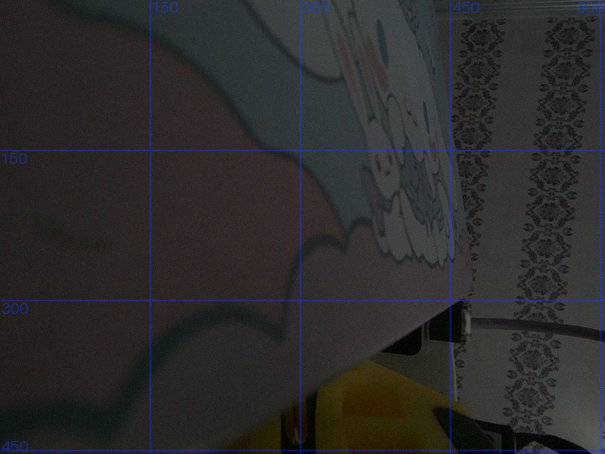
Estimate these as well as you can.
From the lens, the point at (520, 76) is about sixty-three centimetres away.
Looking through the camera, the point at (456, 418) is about six centimetres away.
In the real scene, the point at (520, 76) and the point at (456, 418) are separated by seventy-four centimetres, point to point.
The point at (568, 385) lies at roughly fifty-seven centimetres from the camera.
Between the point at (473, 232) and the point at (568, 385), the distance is twenty-seven centimetres.
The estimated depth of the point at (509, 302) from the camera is sixty centimetres.
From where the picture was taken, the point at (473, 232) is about sixty-three centimetres away.
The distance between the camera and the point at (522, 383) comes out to fifty-nine centimetres.
